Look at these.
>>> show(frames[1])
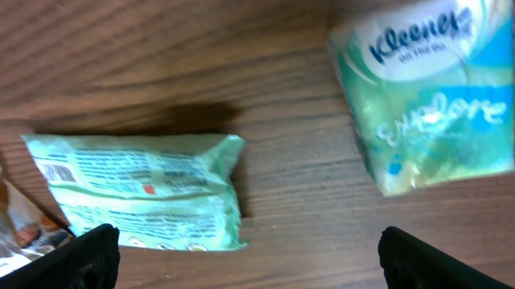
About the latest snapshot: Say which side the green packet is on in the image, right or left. left
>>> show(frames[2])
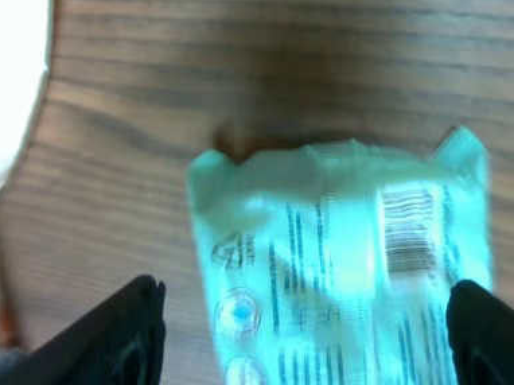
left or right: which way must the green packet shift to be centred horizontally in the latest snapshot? left
